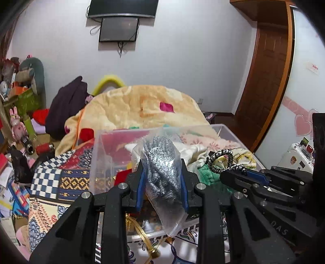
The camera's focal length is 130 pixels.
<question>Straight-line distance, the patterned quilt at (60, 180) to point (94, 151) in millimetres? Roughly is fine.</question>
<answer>126 mm</answer>
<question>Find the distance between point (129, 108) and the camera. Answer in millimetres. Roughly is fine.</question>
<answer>644 mm</answer>
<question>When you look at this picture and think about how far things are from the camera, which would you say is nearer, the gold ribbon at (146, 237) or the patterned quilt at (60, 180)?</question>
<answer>the gold ribbon</answer>
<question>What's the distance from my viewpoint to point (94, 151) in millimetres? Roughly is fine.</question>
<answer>146 mm</answer>
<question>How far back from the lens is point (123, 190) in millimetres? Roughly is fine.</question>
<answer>73 mm</answer>
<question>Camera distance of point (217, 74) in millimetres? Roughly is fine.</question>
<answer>1620 mm</answer>
